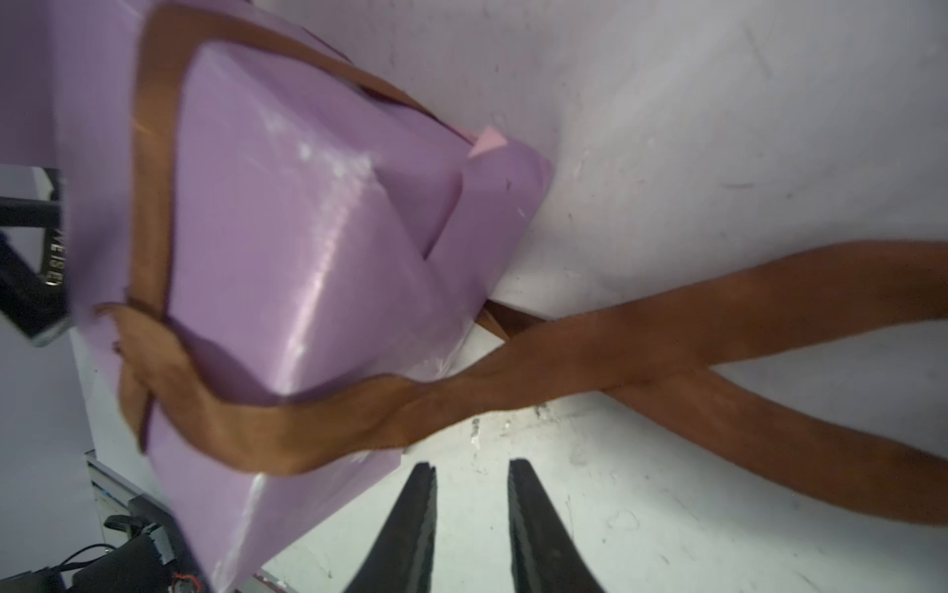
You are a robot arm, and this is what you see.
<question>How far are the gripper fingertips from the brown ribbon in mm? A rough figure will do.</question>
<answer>62 mm</answer>
